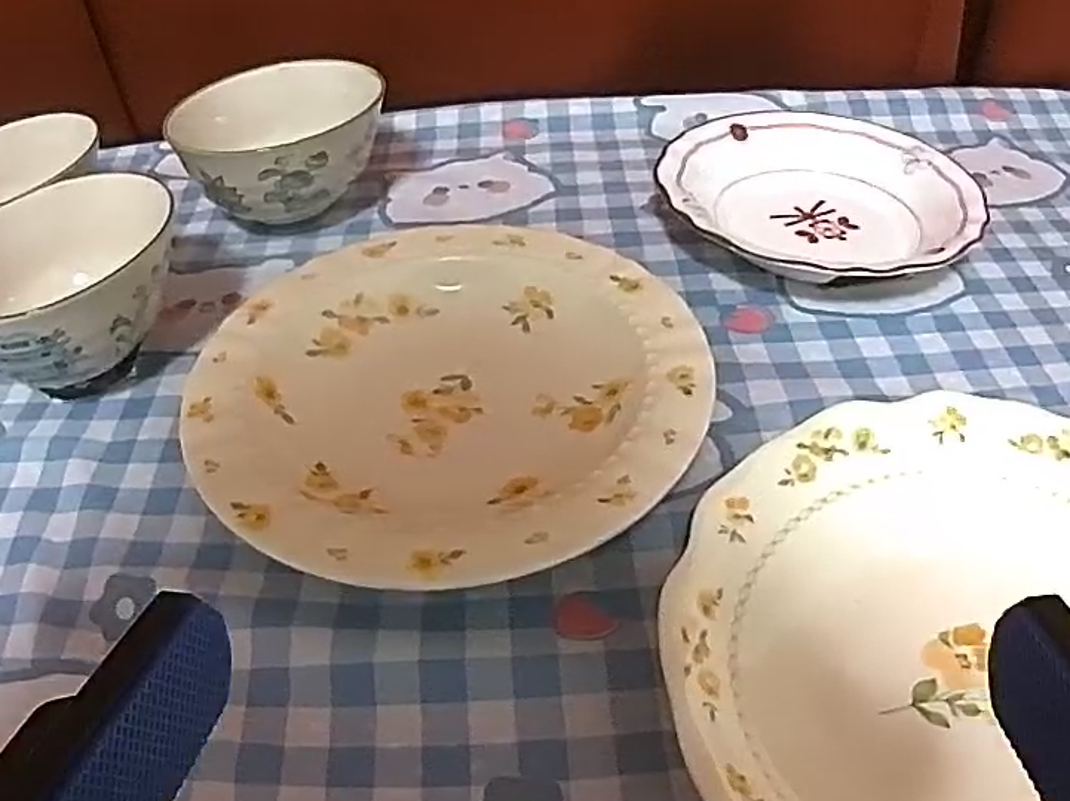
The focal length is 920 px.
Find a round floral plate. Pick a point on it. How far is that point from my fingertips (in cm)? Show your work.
Where the fingertips would meet: pixel (616, 594), depth ≈ 12.9 cm
Round floral plate: pixel (429, 405), depth ≈ 36.4 cm
Ahead = object depth − fingertip depth = 36.4 − 12.9 = 23.5 cm
Right of the fingertips ≈ -7.3 cm
Down from the fingertips ≈ -1.1 cm
Straight-line distance = √(ahead² + right² + down²) = √(23.5² + (-7.3)² + (-1.1)²) = 24.6 cm
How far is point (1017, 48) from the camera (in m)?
0.617
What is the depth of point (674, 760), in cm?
25.1
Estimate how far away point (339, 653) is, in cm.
27.5
